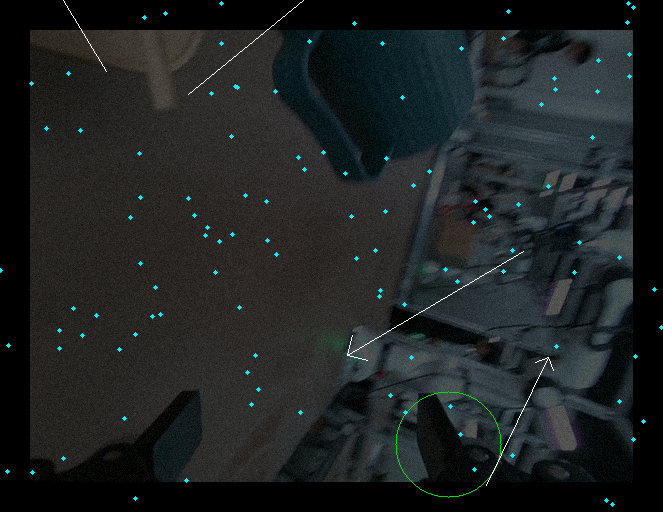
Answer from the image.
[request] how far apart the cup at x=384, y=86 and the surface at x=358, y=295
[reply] ~112.1cm
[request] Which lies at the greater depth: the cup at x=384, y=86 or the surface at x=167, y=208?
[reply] the surface at x=167, y=208
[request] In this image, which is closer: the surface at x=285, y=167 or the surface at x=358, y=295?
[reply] the surface at x=285, y=167
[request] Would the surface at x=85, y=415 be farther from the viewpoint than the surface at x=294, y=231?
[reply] no
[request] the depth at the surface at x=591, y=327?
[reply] ~107.7cm
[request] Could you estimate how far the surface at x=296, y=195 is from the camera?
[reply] ~64.4cm
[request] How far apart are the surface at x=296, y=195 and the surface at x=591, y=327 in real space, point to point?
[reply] ~99.1cm
